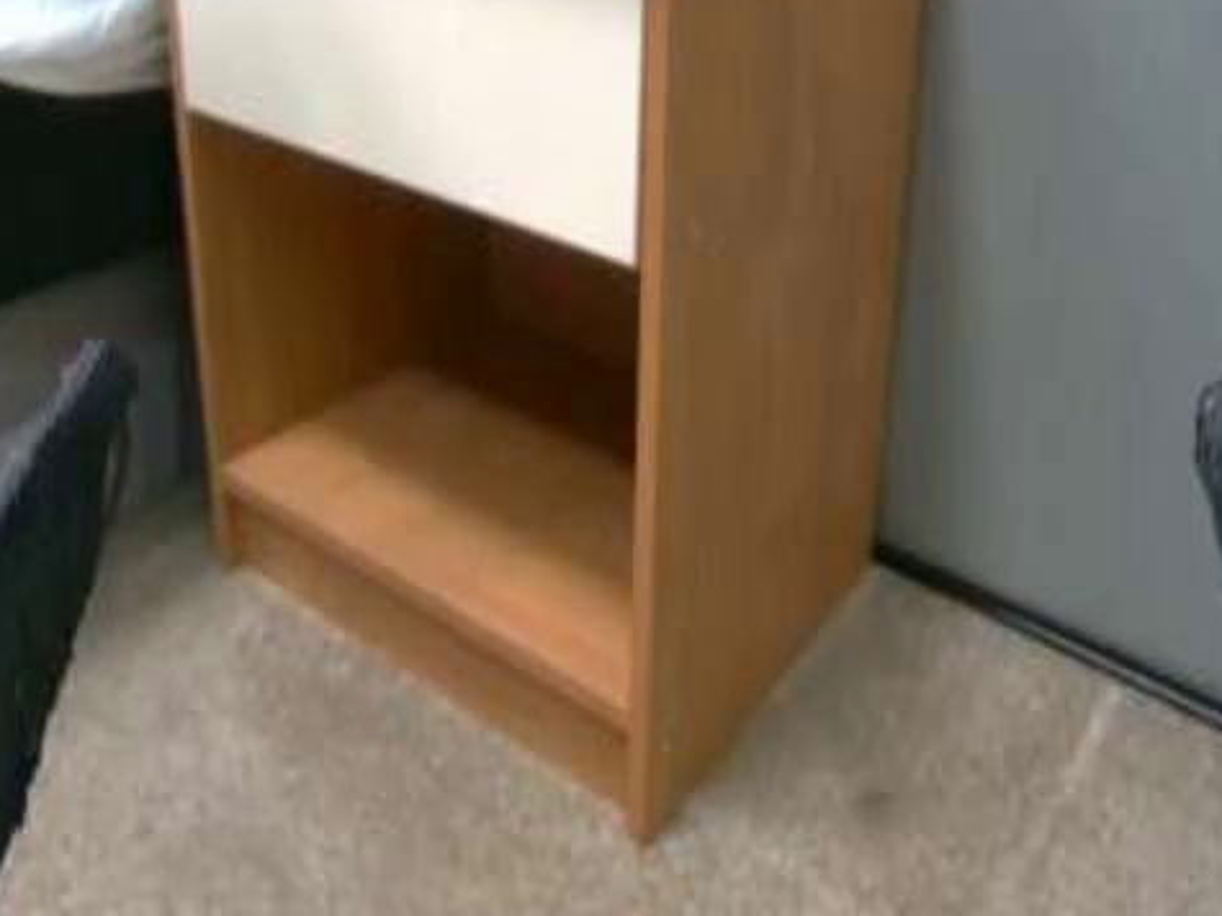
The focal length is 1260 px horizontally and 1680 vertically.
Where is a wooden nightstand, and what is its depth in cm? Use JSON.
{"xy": [541, 47], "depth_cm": 61.2}
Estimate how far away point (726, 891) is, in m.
0.71
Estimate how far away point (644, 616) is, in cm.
68.7
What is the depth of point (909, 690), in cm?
83.4
